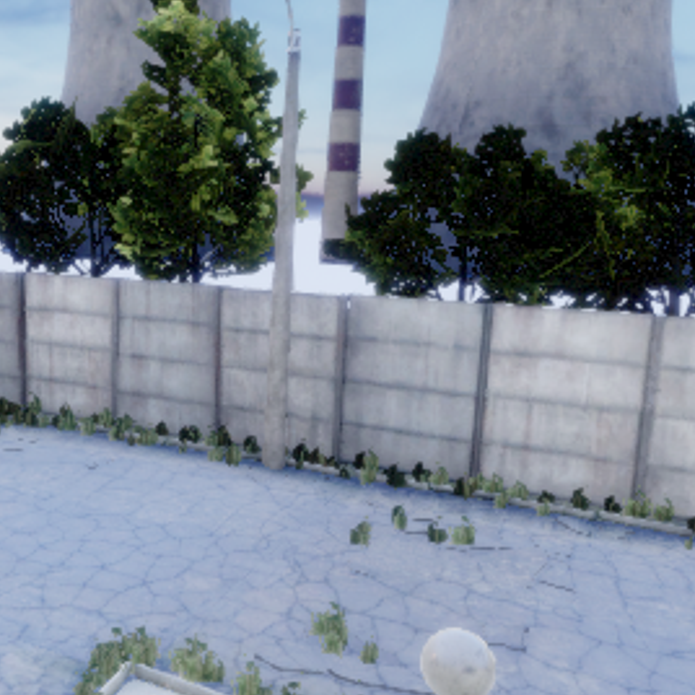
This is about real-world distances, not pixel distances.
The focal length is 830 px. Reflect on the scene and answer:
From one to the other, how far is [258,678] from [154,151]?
13.1 m

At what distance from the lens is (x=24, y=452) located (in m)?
17.4

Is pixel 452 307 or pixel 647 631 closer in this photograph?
pixel 647 631

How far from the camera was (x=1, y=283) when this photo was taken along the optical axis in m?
20.6

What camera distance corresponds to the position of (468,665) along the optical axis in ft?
12.3

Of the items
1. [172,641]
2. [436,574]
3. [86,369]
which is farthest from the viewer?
[86,369]

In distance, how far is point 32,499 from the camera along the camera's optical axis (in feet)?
47.8

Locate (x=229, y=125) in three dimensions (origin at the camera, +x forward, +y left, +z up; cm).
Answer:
(2045, 303, 547)

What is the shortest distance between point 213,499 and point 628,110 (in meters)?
81.6

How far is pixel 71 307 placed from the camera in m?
20.3

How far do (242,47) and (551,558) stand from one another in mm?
13722

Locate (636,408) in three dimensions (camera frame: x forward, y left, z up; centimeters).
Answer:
(1704, -510, -116)

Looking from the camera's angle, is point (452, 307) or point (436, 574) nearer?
point (436, 574)

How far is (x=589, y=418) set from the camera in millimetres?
17281

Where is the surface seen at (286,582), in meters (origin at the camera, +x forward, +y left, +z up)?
(12.34, 0.98, -3.49)

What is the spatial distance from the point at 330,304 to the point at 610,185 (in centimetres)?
765

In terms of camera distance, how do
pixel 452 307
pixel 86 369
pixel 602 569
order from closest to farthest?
pixel 602 569 → pixel 452 307 → pixel 86 369

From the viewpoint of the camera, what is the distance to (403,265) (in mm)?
21283

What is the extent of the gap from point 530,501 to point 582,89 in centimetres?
7747

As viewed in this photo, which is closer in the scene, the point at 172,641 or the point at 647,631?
the point at 172,641

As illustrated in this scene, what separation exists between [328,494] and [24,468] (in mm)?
6266

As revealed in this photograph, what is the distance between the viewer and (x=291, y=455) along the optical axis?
19.1 m

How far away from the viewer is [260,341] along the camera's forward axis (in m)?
18.8
